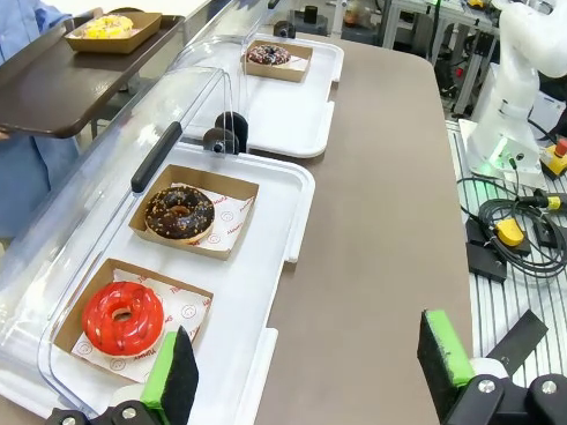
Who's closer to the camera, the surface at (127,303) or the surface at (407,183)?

the surface at (127,303)

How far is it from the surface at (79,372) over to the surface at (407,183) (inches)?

25.1 in

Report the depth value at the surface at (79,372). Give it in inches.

15.0 in

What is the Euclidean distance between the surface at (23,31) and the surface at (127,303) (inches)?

18.9 in

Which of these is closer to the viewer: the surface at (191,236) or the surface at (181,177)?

the surface at (191,236)

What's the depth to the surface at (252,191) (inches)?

24.2 in

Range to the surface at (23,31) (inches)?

21.5 in

